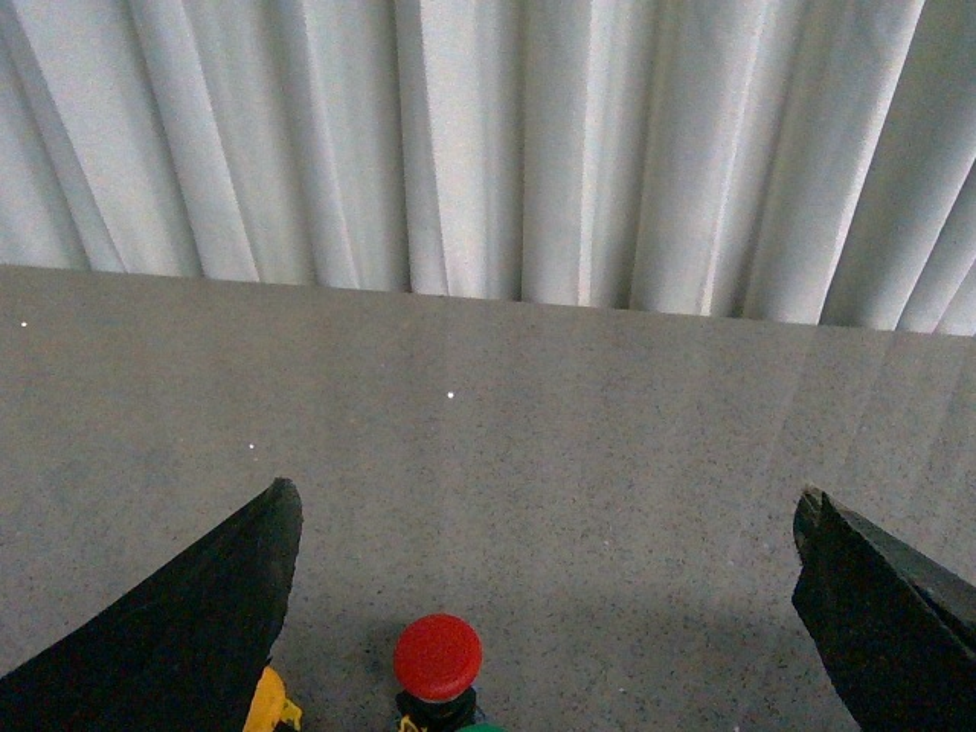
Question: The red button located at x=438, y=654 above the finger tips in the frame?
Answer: no

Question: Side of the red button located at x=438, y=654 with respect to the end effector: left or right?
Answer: left

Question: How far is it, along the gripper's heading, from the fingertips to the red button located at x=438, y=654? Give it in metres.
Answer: 0.086 metres

